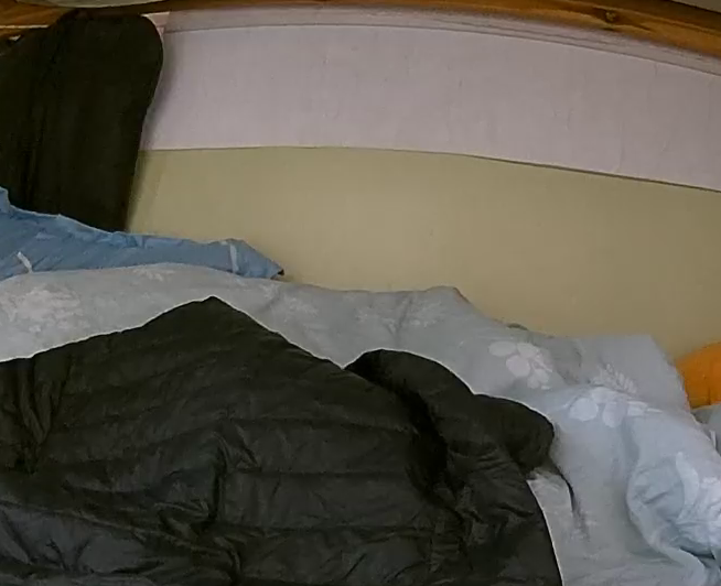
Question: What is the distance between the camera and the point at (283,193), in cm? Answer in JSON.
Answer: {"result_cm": 117.0}

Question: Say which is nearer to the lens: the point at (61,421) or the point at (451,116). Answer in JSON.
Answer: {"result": "point at (61,421)"}

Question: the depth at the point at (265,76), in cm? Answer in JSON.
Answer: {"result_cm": 120.5}

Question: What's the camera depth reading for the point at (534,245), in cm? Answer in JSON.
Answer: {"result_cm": 109.4}

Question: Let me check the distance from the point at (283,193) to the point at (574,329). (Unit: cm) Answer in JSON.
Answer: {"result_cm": 54.4}

